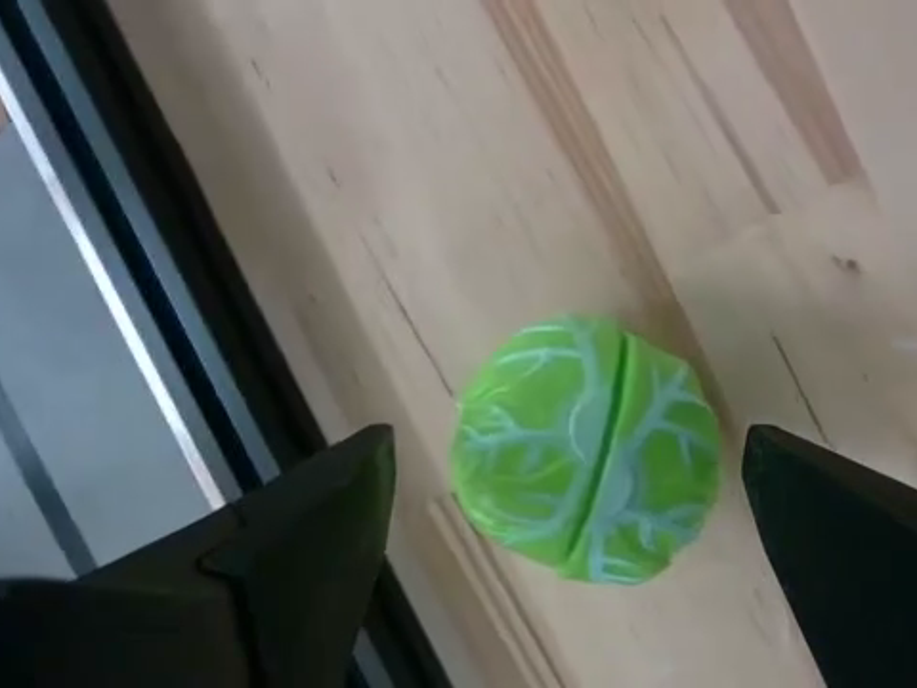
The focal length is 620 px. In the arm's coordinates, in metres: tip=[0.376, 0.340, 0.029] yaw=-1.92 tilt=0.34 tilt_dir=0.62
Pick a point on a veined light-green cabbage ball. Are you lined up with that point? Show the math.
Veined light-green cabbage ball: at (585, 448)
Where the gripper would land: (585, 458)
Error right in the picture ≈ 0.001 m
Error up in the picture ≈ 0.004 m
Picture right, in the arm's axes = (cos(yaw), sin(yaw)) = (cos(-1.92), sin(-1.92)) = (-0.342, -0.940)
Picture up, in the arm's axes = (-sin(yaw), cos(yaw)) = (0.940, -0.342)
Move = error right × picture right + error up × picture up = 0.001 × (-0.342, -0.940) + 0.004 × (0.940, -0.342) = (0.003, -0.002) m
Target = tip + move = (0.376, 0.340) + (0.003, -0.002) = (0.379, 0.338) m
Distance to move = √(0.003² + (-0.002)²) = 0.004 m
Lined up (within 0.02 m)? 0.004 < 0.02, so yes
